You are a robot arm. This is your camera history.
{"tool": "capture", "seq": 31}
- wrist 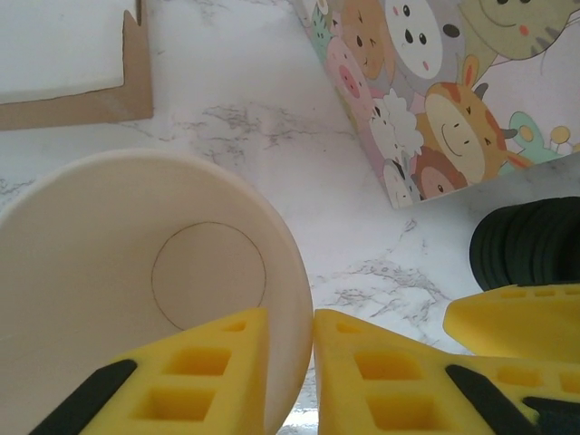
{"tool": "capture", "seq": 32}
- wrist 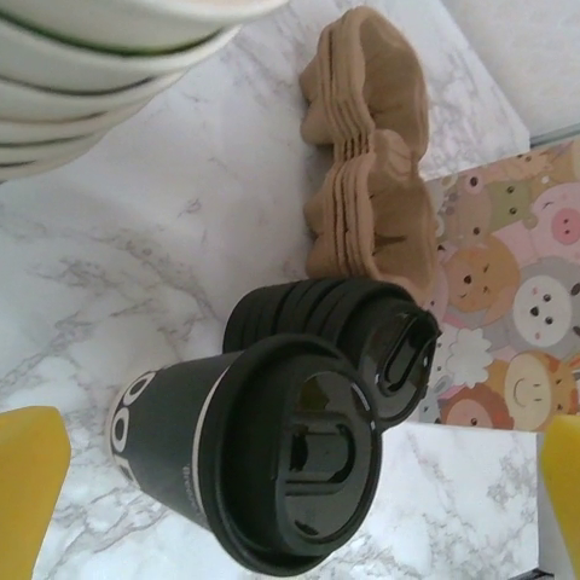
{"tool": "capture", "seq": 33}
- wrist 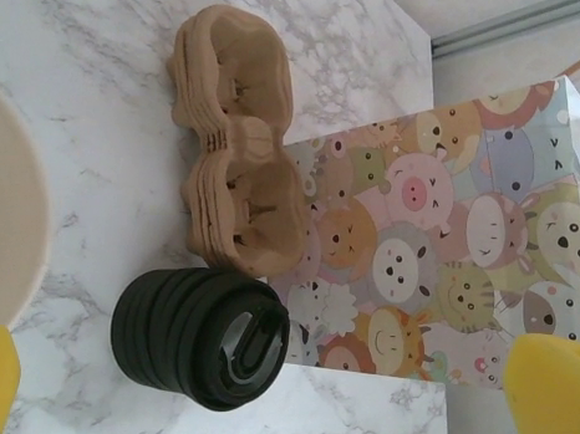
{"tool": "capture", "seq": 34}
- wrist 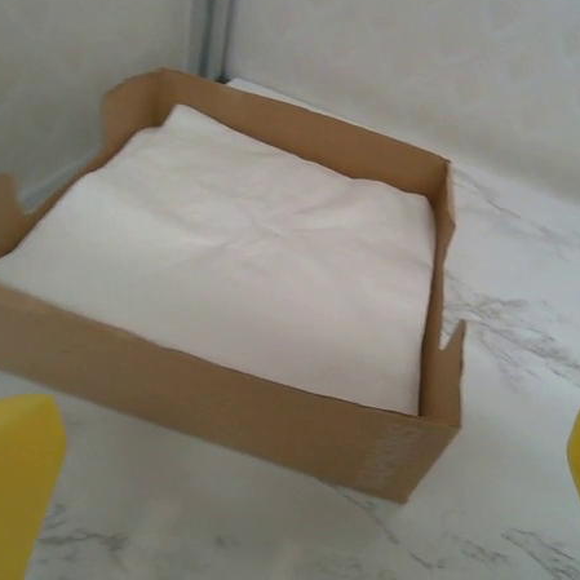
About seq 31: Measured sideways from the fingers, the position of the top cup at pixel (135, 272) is 0.066 m to the left.
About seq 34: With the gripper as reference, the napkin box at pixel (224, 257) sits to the left.
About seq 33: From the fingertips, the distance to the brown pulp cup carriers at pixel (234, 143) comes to 0.296 m.
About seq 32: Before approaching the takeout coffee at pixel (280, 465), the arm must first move 0.008 m to the left and 0.049 m down.
